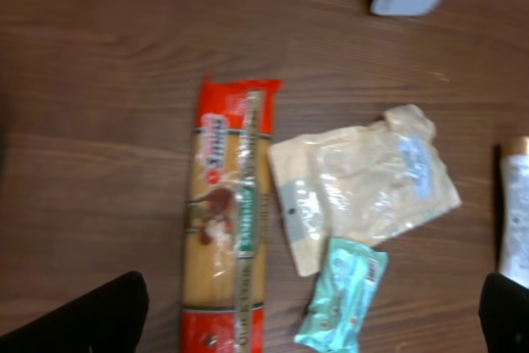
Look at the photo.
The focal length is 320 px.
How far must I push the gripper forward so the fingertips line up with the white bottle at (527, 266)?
Approx. 24.6 centimeters
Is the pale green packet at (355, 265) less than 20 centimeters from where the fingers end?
No
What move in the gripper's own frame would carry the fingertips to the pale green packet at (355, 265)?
5.1 centimeters right, 17.3 centimeters down, 20.7 centimeters forward
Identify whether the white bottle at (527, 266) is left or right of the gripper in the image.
Right
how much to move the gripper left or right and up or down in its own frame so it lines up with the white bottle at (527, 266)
28.2 centimeters right, 21.0 centimeters down
